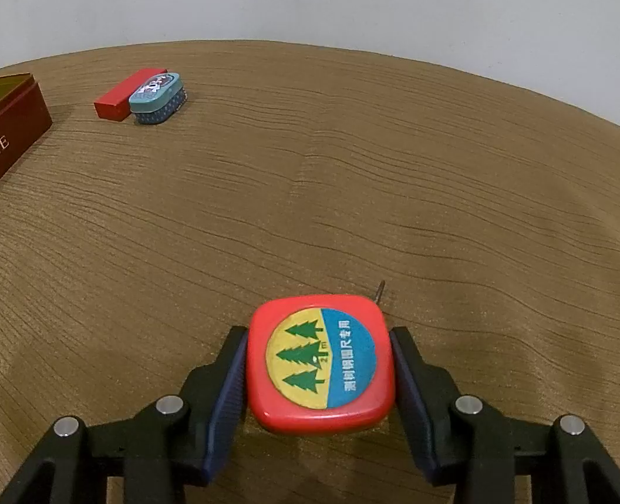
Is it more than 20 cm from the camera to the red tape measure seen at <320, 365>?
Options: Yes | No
No
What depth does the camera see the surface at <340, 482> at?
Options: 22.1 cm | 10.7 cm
10.7 cm
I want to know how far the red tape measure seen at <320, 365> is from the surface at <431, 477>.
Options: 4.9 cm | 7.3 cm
4.9 cm
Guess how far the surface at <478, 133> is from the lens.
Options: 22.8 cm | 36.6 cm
22.8 cm
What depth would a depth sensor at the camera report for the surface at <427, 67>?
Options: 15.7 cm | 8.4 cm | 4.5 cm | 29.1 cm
29.1 cm
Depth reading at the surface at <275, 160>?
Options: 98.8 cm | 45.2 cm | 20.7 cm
20.7 cm
